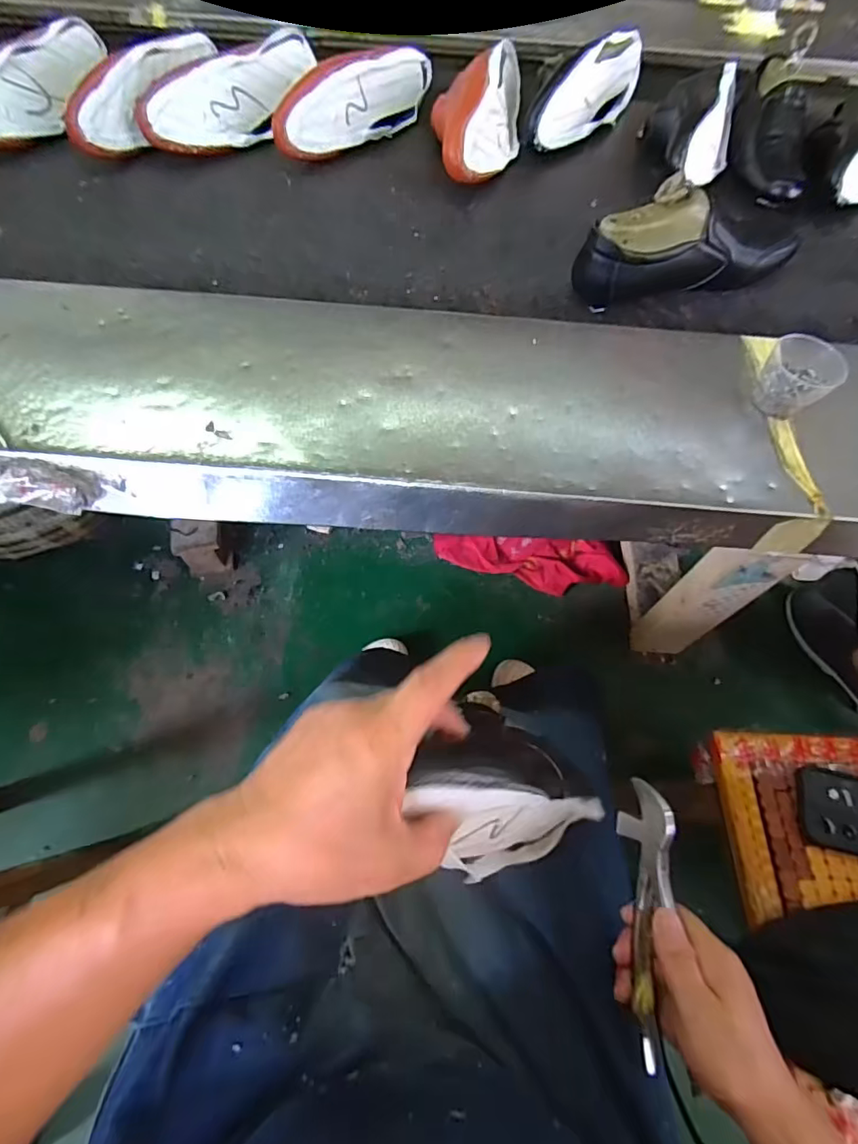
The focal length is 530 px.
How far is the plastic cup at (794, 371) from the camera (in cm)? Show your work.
Edges: (753, 377), (848, 377)
True size parallel to the image plane ≈ 8.7 cm
Apparent size = 848 − 753 = 95 px
Distance = focal length × true size ÷ apparent size = 530 × 8.7 ÷ 95 = 48.5 cm
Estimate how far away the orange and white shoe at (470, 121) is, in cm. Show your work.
Edges: (478, 54), (478, 184)
True size parallel to the image plane ≈ 18.0 cm
Apparent size = 184 − 54 = 130 px
Distance = focal length × true size ÷ apparent size = 530 × 18.0 ÷ 130 = 73.4 cm
